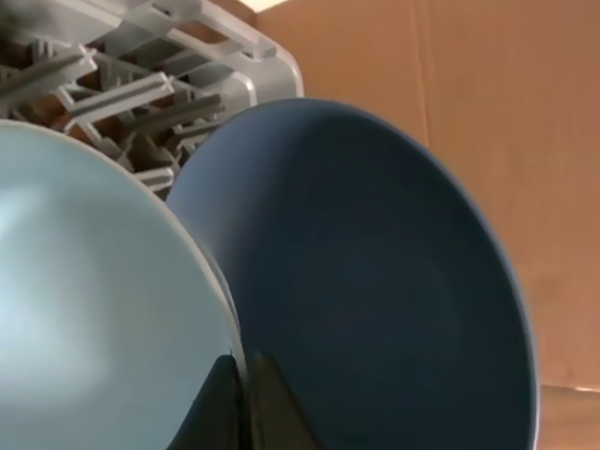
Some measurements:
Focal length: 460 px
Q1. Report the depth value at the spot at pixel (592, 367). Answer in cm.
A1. Close to 39.6cm.

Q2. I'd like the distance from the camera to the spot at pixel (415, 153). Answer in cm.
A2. The camera is 16.5cm from the spot at pixel (415, 153).

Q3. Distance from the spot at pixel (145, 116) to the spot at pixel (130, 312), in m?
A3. Around 0.226m, point to point.

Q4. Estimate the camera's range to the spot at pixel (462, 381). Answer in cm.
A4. The spot at pixel (462, 381) sits about 17.8cm away.

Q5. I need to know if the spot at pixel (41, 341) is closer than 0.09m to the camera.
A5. No.

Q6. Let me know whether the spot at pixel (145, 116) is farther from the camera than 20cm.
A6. Yes.

